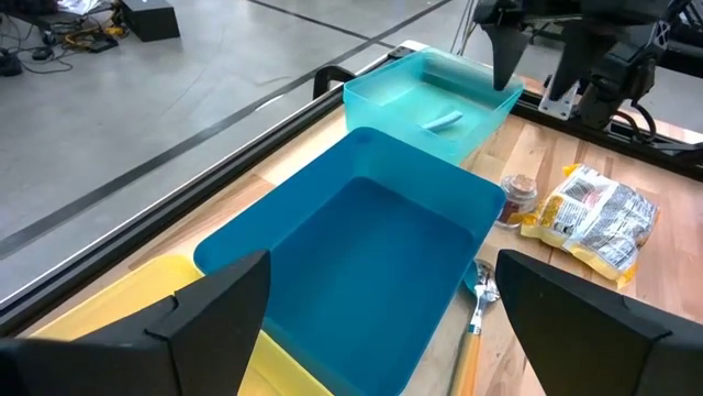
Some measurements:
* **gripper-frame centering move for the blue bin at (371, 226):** Right 0.01 m and down 0.11 m.
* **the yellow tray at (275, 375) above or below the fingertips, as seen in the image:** Below.
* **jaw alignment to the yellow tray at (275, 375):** Left 0.07 m and down 0.15 m.
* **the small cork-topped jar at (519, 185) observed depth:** 0.39 m.
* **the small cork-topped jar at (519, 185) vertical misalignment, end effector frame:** Down 0.06 m.
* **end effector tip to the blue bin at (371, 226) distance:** 0.29 m.
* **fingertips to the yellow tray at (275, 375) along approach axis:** 0.10 m.
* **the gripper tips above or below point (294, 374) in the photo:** Above.
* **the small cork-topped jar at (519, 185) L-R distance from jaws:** Right 0.17 m.
